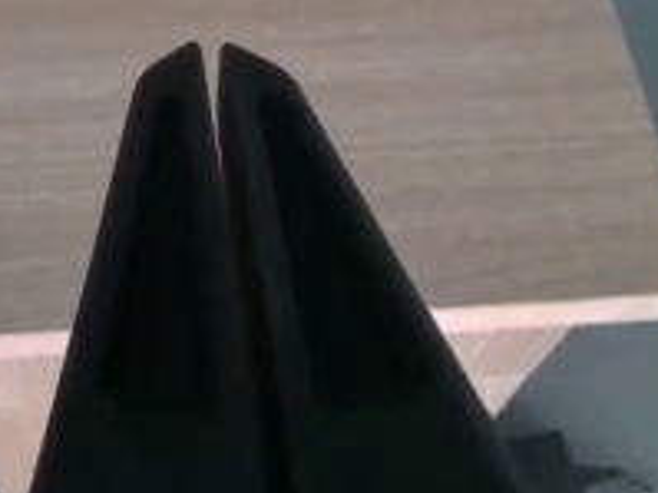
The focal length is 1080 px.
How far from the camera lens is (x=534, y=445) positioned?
4.099 feet

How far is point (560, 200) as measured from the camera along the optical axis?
1.743 ft

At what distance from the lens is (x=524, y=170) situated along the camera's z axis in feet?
1.756

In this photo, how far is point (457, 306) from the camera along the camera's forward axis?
50.1 cm

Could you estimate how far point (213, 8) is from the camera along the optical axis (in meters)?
0.544

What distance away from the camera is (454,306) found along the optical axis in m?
0.501

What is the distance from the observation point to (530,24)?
0.570 m

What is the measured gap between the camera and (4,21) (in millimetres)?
522

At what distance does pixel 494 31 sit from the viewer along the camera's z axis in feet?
1.855
